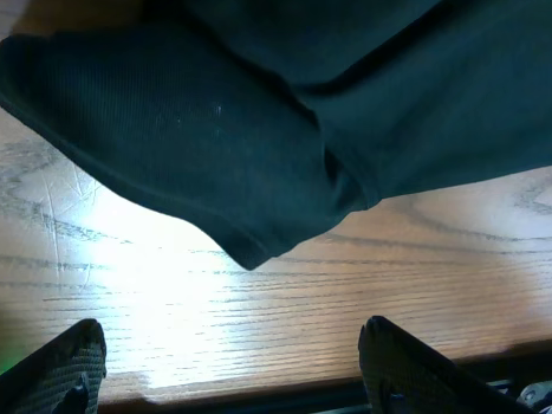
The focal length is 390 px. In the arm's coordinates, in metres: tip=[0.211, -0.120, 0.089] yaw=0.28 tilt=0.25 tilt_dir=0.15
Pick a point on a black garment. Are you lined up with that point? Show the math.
Black garment: at (286, 105)
Where the gripper would land: (187, 205)
Gap right in the image ≈ 0.044 m
Gap up in the image ≈ 0.036 m
Image right, in the arm's axes = (cos(yaw), sin(yaw)) = (cos(0.28), sin(0.28)) = (0.961, 0.276)
Image up, in the arm's axes = (-sin(yaw), cos(yaw)) = (-0.276, 0.961)
Move = gap right · image right + gap up · image up = 0.044 · (0.961, 0.276) + 0.036 · (-0.276, 0.961) = (0.032, 0.047) m
Goal = tip + move = (0.211, -0.120) + (0.032, 0.047) = (0.243, -0.073) m
Distance to move = √(0.032² + 0.047²) = 0.057 m
Lined up (within 0.02 m)? 0.057 ≥ 0.02, so no
